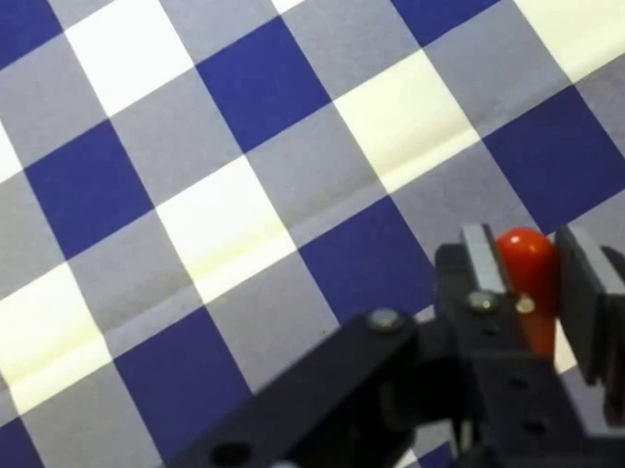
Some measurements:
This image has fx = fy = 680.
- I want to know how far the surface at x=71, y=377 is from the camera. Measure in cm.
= 27.7
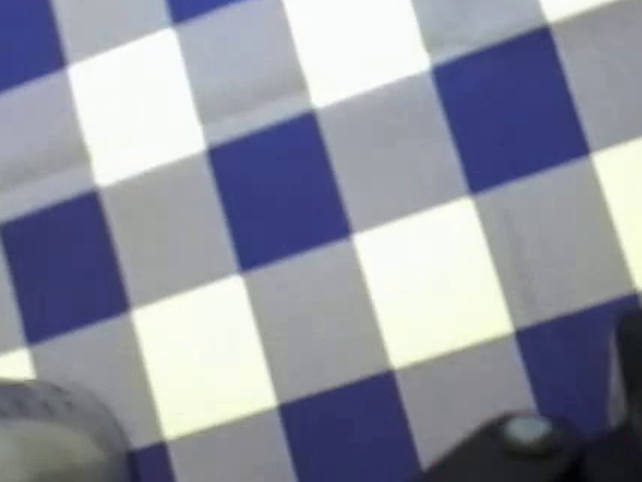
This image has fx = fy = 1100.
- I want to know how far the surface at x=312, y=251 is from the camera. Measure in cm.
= 36.5
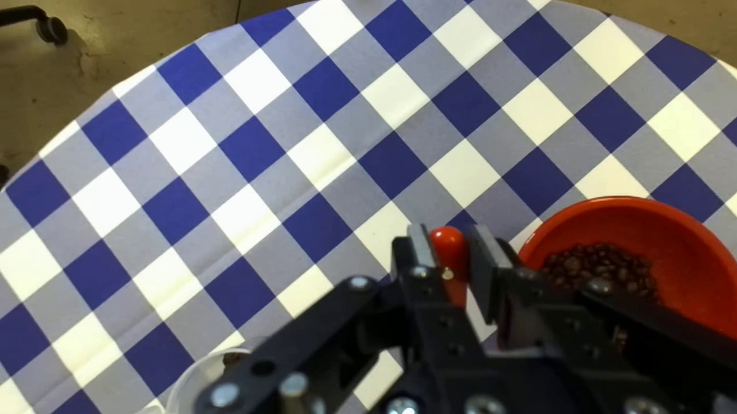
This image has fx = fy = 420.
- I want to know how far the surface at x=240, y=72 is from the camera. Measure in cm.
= 36.7
